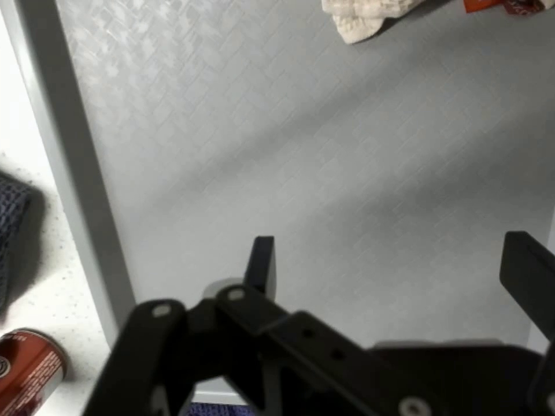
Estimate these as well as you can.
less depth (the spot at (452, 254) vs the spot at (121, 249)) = the spot at (452, 254)
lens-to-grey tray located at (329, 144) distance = 0.234 m
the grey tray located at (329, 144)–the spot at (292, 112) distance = 0.027 m
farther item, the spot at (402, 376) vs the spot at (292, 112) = the spot at (292, 112)
